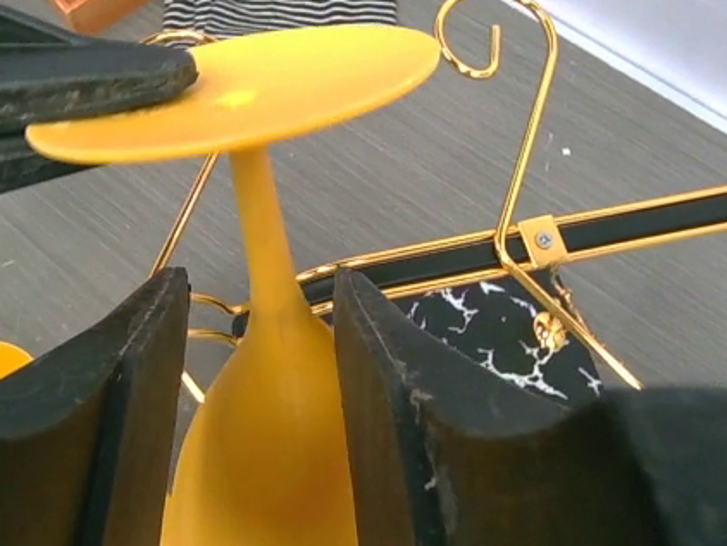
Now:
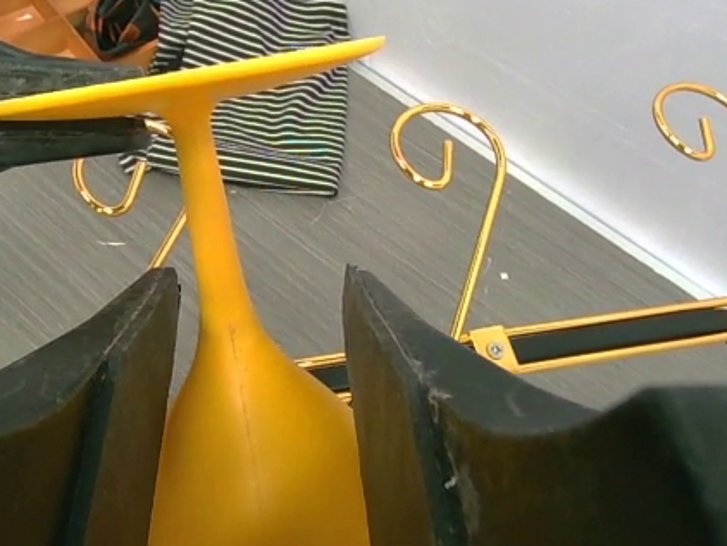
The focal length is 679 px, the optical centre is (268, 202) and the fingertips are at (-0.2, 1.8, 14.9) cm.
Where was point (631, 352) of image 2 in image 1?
[694, 233]
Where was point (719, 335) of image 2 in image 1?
out of view
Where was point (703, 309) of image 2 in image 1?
out of view
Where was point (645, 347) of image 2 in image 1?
[708, 227]
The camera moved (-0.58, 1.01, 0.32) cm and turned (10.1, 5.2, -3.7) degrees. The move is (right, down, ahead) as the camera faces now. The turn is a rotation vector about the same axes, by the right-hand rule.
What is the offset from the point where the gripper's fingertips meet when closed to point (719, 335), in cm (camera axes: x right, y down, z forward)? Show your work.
Same point in image 1: out of view, so can't triangulate
Depth by eye ≈ 29.3 cm
Right of the camera ≈ 19.7 cm
Down from the camera ≈ 5.8 cm
Offset = (right, down, depth) − fingertips = (19.7, 5.8, 29.3) − (-0.2, 1.8, 14.9) = (19.9, 4.0, 14.4) cm
Between the fingers? no
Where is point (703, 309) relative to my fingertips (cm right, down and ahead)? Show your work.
Same point in image 1: out of view, so can't triangulate
Depth by eye ≈ 29.9 cm
Right of the camera ≈ 19.4 cm
Down from the camera ≈ 4.8 cm
Offset = (right, down, depth) − fingertips = (19.4, 4.8, 29.9) − (-0.2, 1.8, 14.9) = (19.6, 3.0, 15.0) cm
Between the fingers? no
